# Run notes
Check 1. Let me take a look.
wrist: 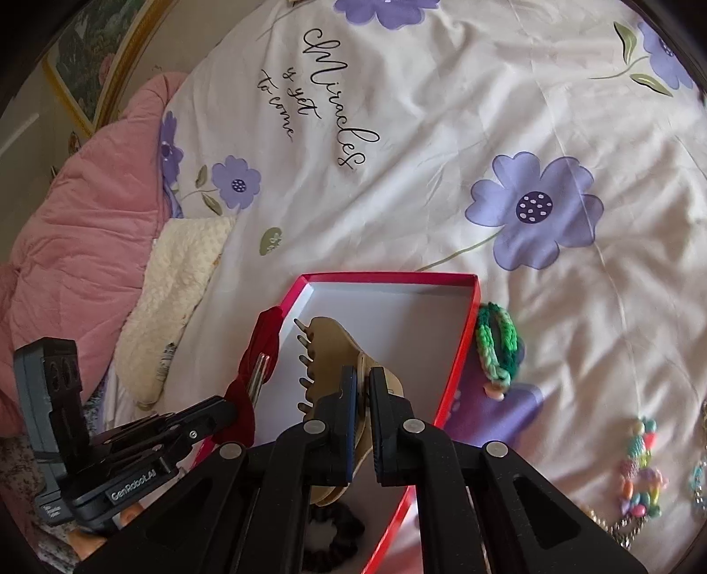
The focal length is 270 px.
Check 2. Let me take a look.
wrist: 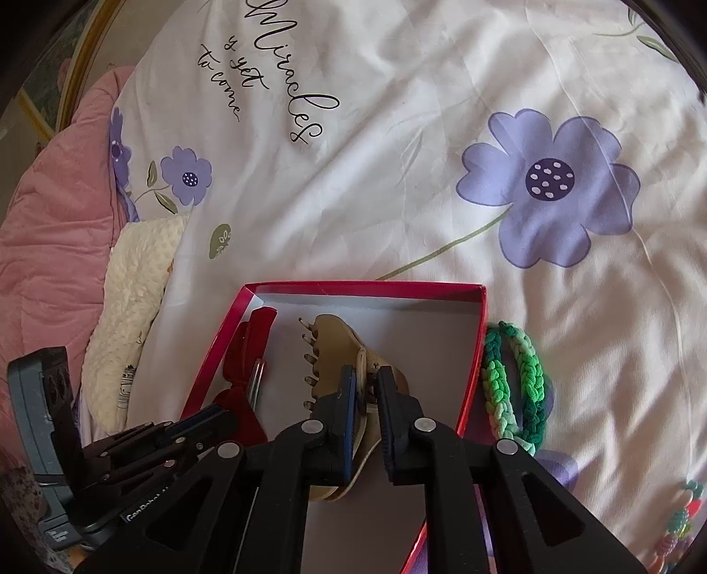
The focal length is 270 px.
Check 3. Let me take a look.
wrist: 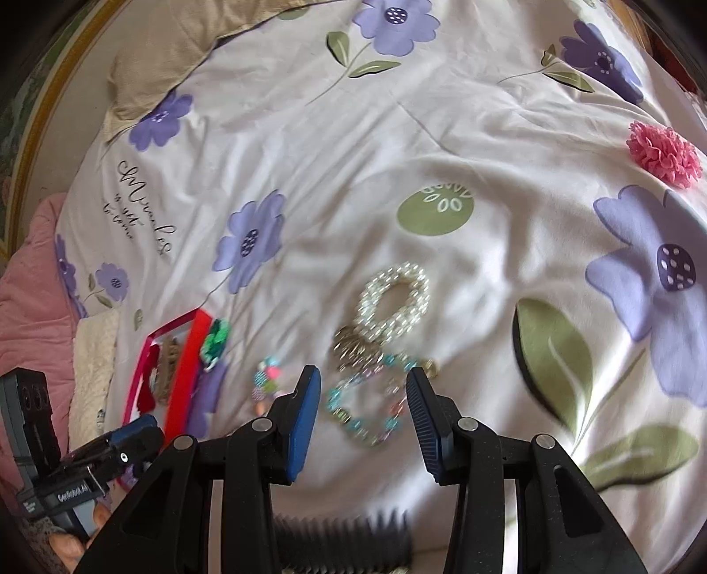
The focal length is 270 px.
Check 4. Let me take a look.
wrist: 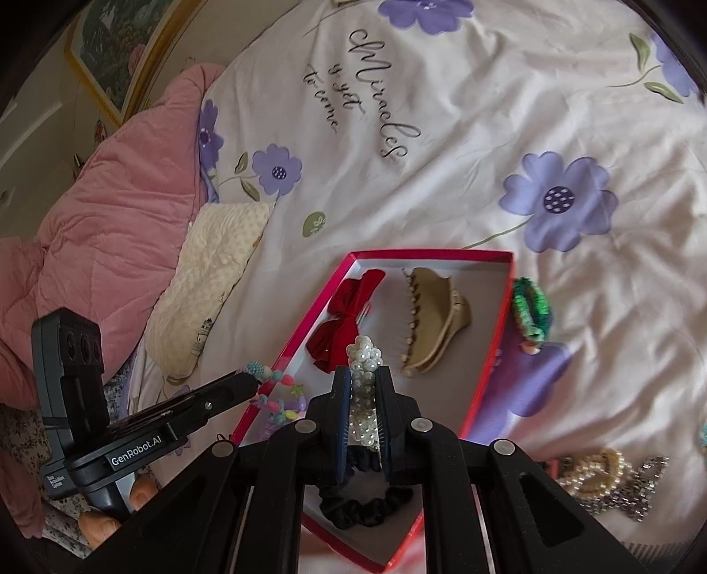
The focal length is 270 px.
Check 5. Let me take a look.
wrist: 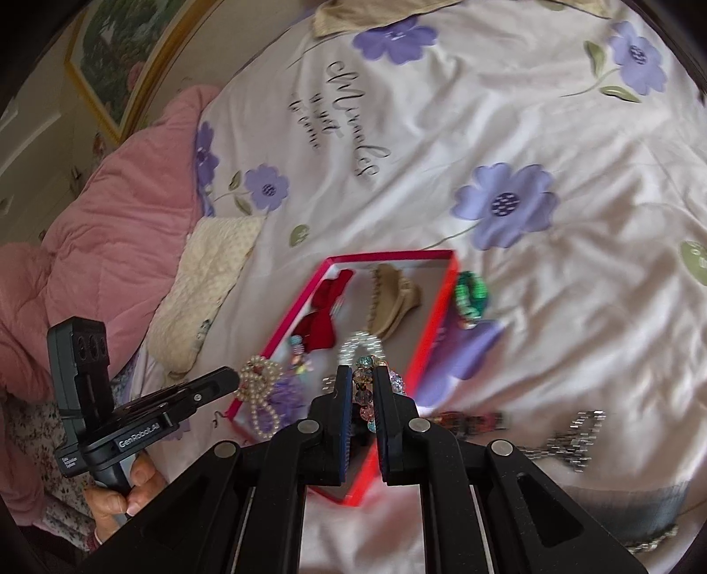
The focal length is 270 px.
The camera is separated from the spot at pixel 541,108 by 290 mm.
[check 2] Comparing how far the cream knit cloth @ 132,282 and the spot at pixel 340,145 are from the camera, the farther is the cream knit cloth @ 132,282.
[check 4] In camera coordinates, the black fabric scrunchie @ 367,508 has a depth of 153 mm.
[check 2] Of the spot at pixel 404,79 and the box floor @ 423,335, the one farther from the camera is the spot at pixel 404,79.
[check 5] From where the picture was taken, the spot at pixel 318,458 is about 69 mm away.
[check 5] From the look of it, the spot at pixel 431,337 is 253 mm from the camera.
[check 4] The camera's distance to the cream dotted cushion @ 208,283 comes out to 500 mm.
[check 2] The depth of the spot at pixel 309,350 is 190 mm.
